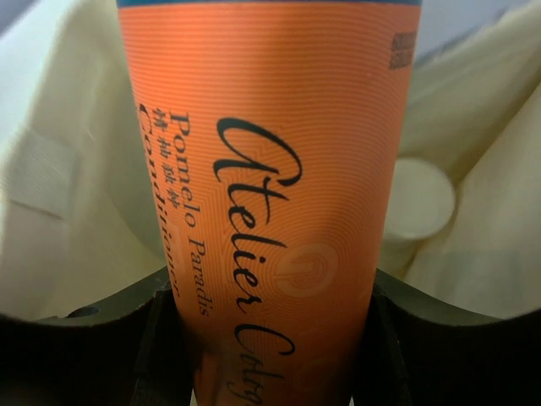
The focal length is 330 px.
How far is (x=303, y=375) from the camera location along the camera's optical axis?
82mm

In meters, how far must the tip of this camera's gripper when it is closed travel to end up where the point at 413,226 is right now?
0.090

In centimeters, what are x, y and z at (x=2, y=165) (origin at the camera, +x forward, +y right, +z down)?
(13.9, -11.5, -1.8)

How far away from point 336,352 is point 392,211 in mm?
124

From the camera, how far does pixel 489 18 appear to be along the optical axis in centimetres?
11.4

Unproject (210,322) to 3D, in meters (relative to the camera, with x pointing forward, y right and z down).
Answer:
(0.079, -0.015, 0.028)

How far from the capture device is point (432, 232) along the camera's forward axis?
0.606 ft

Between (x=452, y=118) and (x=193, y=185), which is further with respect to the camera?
(x=452, y=118)

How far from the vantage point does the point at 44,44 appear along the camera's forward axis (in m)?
0.181

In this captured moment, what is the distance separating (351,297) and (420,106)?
0.121 m

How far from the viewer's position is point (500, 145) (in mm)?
164

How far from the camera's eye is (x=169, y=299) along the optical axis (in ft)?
0.297

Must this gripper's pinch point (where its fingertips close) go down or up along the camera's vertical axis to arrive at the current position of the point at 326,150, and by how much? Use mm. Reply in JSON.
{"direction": "up", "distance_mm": 29}

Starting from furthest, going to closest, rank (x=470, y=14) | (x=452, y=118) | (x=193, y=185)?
(x=452, y=118) > (x=470, y=14) > (x=193, y=185)

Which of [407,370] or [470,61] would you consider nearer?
[407,370]

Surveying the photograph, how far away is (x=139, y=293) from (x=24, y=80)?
156 millimetres

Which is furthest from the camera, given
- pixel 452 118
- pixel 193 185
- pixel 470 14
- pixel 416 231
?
pixel 416 231

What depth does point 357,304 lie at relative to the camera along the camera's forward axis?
0.265 ft

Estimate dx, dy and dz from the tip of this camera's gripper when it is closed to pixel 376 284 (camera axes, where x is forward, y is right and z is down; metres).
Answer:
(-0.056, 0.031, 0.003)

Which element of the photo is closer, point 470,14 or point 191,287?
point 191,287

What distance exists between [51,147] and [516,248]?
8.87 inches

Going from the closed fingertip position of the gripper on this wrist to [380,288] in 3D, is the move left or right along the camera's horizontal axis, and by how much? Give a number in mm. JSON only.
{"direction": "right", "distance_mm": 31}

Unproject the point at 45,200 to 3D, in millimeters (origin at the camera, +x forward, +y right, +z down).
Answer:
(151, -105, -3)

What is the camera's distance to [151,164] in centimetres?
6.8

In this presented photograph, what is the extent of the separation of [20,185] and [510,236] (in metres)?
0.219

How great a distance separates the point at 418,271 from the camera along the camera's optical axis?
0.249 m
